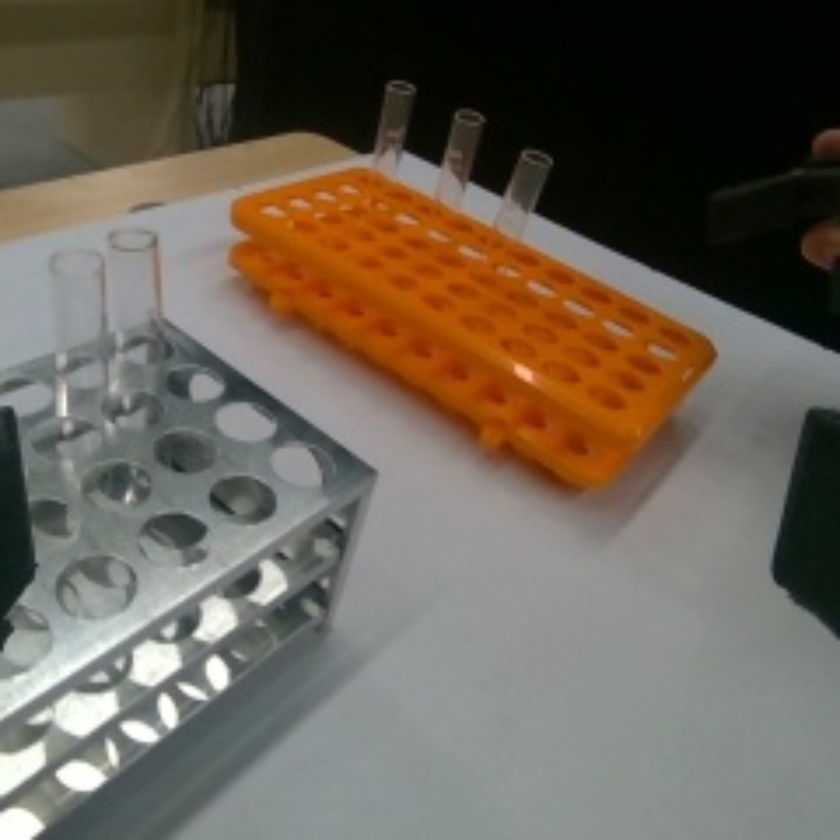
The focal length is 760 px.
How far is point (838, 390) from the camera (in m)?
0.471
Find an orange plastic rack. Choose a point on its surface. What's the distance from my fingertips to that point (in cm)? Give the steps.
Where the fingertips would meet: pixel (389, 433), depth ≈ 11.2 cm
Orange plastic rack: pixel (540, 355), depth ≈ 34.5 cm
Ahead = object depth − fingertip depth = 34.5 − 11.2 = 23.3 cm
Right of the fingertips ≈ 9.0 cm
Down from the fingertips ≈ -3.1 cm
Distance = √(ahead² + right² + down²) = √(23.3² + 9.0² + (-3.1)²) = 25.2 cm
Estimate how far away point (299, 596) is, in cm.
25.4
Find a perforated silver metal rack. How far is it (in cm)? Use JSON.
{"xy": [194, 495], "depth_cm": 20.3}
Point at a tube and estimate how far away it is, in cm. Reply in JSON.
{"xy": [530, 173], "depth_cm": 34.7}
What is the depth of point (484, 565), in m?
0.306
